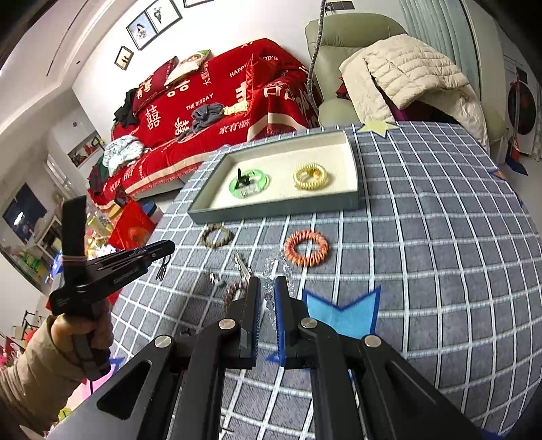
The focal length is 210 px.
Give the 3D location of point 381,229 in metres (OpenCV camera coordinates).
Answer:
(0.146, -0.002, 0.235)

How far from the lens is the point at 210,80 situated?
136.2cm

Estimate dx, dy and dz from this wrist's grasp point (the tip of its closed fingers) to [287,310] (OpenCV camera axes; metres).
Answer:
(0.008, -0.002, -0.044)

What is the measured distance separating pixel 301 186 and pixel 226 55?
5.443 feet

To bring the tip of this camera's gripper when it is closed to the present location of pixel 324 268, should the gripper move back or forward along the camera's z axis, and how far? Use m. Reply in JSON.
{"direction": "forward", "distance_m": 0.103}

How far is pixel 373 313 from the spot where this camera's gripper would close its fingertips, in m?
0.12

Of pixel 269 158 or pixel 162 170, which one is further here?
pixel 162 170

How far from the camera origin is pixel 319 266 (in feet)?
0.77

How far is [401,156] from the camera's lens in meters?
0.31

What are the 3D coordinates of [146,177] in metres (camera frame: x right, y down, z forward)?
(-0.994, -0.448, 1.497)

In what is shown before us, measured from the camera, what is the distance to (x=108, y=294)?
0.15m

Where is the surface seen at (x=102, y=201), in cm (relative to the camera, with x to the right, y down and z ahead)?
(-202.1, -37.2, 198.2)

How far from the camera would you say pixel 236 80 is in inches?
51.77

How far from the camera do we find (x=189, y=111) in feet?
5.11

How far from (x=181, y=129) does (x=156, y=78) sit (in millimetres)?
649

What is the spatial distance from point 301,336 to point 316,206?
0.23m

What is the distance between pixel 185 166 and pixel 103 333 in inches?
52.77

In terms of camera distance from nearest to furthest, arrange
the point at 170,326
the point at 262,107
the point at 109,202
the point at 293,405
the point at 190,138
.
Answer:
the point at 293,405, the point at 170,326, the point at 262,107, the point at 190,138, the point at 109,202

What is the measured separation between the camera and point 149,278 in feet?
1.09

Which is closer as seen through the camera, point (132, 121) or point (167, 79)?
point (167, 79)

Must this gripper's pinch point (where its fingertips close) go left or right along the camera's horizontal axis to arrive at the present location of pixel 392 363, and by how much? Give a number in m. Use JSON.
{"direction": "right", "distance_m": 0.041}

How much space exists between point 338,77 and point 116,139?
2.58 meters

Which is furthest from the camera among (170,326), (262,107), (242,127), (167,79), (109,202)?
(109,202)

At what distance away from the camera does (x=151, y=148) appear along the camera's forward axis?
6.214 feet

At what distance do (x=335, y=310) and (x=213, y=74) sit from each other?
1.85 m

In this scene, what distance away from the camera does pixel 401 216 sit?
0.23m

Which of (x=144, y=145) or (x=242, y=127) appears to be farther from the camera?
(x=144, y=145)
